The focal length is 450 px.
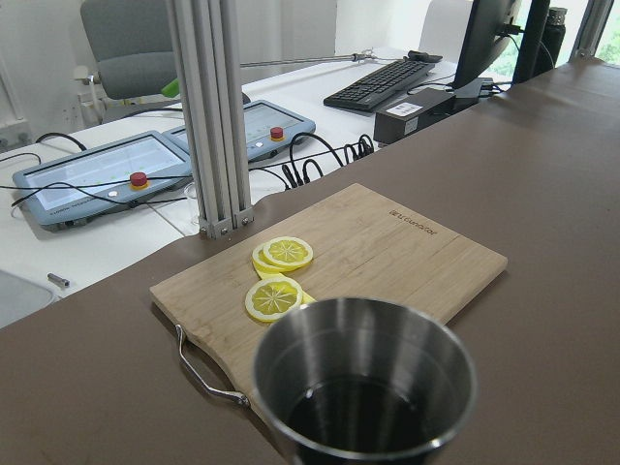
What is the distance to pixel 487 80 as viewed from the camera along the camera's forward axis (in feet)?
4.060

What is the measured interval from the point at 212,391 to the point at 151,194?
0.529 metres

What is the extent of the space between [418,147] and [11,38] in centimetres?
198.3

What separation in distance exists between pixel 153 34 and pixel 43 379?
6.461 ft

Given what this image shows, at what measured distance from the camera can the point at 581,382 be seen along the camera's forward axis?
1.339 ft

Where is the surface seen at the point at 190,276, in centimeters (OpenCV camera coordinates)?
(-13.2, 4.5, 49.3)

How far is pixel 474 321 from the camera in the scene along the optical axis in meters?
0.466

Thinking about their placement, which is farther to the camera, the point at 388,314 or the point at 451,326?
the point at 451,326

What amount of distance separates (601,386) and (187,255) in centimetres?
44.8

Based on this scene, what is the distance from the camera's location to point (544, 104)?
96.5 centimetres

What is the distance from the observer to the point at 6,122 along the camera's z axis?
2.047 meters

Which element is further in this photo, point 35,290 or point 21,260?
point 21,260

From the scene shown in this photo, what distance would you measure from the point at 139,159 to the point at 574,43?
121.7cm

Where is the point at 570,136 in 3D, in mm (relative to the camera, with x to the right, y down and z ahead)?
(481, -184, 834)

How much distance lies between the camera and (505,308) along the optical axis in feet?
1.577

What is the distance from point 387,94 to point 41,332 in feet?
3.405

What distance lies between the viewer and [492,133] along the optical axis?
0.840 metres

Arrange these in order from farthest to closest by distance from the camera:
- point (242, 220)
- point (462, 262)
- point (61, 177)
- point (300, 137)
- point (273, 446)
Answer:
point (300, 137) → point (61, 177) → point (242, 220) → point (462, 262) → point (273, 446)

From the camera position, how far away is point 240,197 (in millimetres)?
570

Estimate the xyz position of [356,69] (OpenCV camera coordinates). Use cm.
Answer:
(15.3, -54.8, 148.8)

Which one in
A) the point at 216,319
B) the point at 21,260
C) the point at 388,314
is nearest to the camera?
the point at 388,314

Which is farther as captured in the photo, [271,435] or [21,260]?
[21,260]

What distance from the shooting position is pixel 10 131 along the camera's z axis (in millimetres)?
2059
